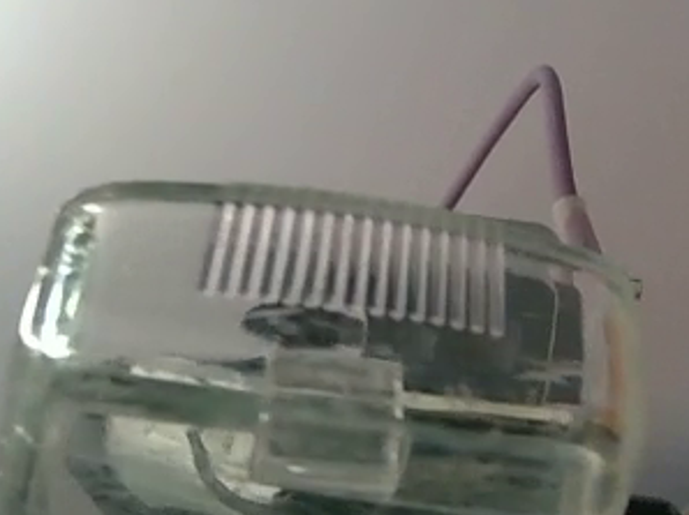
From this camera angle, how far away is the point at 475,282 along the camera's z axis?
55 millimetres

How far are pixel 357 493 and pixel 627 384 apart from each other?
18 mm

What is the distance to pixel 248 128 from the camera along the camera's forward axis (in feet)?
2.508

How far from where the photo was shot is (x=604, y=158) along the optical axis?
2.580 ft

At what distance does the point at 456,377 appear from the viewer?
0.053 metres

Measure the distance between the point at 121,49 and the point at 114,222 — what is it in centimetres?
73.2

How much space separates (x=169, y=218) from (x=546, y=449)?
2.6 cm

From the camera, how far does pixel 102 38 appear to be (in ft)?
2.441

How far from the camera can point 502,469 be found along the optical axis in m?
0.056

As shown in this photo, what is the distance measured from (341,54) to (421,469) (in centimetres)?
72.5

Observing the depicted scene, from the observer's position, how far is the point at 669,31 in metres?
0.772

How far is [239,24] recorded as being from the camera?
2.453 ft

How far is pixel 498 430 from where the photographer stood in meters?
0.054

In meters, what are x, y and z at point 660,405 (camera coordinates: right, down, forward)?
(0.285, 0.133, 0.822)

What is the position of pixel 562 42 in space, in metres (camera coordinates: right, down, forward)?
(0.188, -0.185, 0.768)

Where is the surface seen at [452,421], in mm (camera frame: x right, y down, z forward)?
(6, 9, 53)

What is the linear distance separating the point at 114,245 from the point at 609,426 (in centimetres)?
3.1

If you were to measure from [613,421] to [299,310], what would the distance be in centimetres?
1.9
